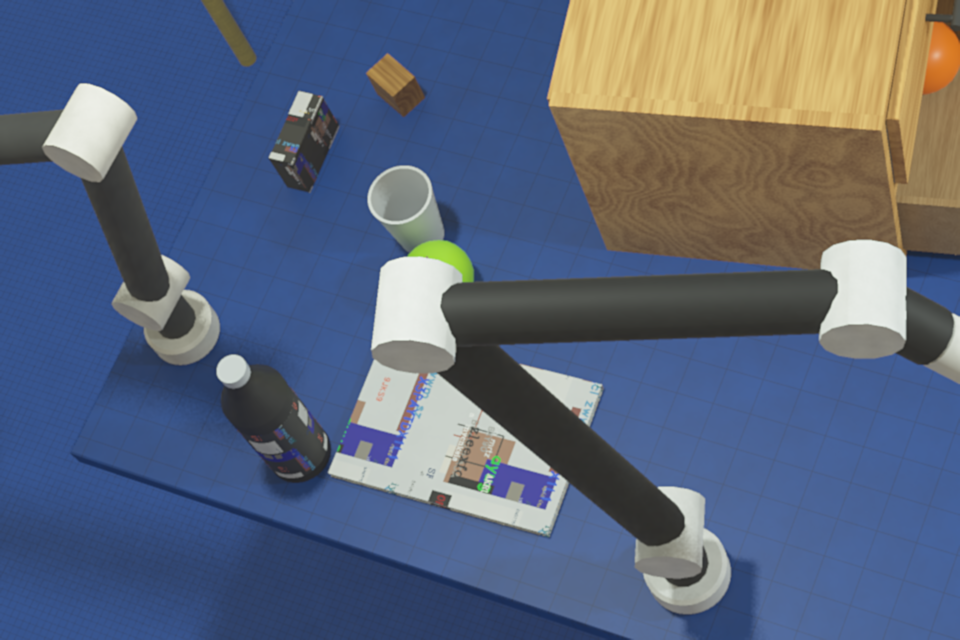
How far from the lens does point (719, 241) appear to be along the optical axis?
225.9 cm

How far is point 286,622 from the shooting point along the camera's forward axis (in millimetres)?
2993

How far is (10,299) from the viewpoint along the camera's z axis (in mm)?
3330

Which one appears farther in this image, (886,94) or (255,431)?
(255,431)

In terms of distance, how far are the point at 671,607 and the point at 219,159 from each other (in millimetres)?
772

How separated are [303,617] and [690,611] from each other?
0.97m

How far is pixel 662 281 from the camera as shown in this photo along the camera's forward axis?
163.2 centimetres

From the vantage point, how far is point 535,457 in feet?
7.36

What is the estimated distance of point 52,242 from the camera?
11.015 feet

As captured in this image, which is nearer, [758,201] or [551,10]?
[758,201]

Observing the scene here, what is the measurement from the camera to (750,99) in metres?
2.02

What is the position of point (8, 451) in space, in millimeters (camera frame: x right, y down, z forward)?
(-695, 194, 3215)

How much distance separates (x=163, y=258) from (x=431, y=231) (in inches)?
11.32

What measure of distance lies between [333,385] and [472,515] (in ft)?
0.74

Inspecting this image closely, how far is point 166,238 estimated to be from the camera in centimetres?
331.1

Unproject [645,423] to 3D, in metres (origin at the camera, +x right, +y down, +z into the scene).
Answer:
(0.170, 0.106, 2.242)

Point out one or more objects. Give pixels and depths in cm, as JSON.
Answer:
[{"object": "cup", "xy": [406, 206], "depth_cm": 238.8}, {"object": "bottle", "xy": [273, 420], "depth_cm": 217.4}]
